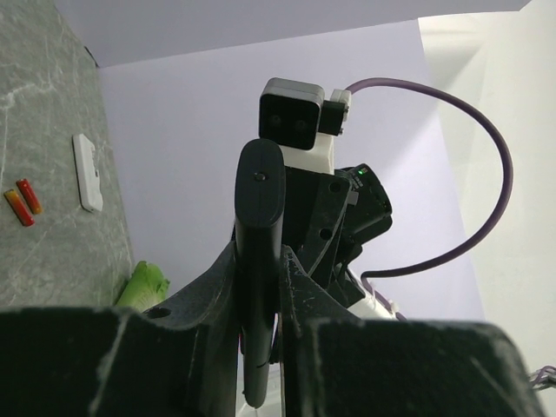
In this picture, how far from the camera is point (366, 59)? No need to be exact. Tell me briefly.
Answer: Roughly 94 cm from the viewpoint.
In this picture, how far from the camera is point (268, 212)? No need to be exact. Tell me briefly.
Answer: Roughly 9 cm from the viewpoint.
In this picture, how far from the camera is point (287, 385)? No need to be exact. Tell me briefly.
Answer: Roughly 6 cm from the viewpoint.
